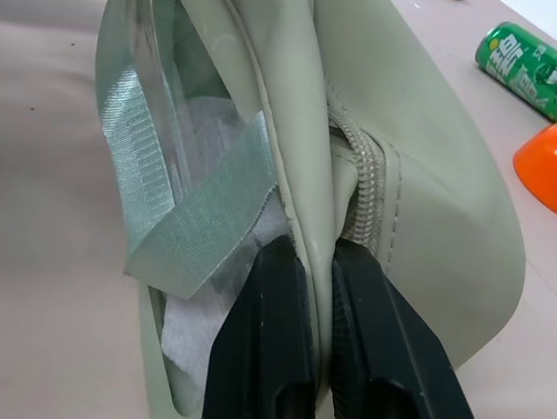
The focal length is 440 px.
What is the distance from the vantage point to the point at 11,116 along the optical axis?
0.902 ft

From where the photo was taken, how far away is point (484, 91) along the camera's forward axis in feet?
1.597

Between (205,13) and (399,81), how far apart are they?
2.10 inches

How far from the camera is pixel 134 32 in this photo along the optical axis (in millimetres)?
167

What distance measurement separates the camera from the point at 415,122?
0.373 feet

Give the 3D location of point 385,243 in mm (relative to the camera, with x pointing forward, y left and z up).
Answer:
(101, -24, -8)

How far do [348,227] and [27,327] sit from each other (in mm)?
162

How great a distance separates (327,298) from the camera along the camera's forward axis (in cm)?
7.7

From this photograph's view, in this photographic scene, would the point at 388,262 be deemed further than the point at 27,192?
No

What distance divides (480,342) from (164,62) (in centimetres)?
13.8

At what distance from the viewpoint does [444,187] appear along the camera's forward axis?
0.104 metres

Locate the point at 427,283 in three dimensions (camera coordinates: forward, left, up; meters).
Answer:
(0.108, -0.036, -0.018)

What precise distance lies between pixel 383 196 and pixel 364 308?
0.116 feet

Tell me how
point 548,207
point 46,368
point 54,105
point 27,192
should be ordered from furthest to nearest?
point 548,207
point 54,105
point 27,192
point 46,368

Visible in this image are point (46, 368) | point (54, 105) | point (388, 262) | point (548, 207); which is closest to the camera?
point (388, 262)

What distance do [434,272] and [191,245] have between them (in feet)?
0.195

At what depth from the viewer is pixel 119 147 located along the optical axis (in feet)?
0.579

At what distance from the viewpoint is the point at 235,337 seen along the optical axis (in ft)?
0.216

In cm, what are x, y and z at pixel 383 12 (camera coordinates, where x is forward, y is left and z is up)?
(11.8, -2.8, 5.3)

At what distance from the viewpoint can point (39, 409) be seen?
16.9 cm

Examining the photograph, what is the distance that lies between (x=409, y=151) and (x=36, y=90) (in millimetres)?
284

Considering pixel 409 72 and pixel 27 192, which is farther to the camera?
pixel 27 192

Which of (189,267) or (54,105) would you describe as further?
(54,105)
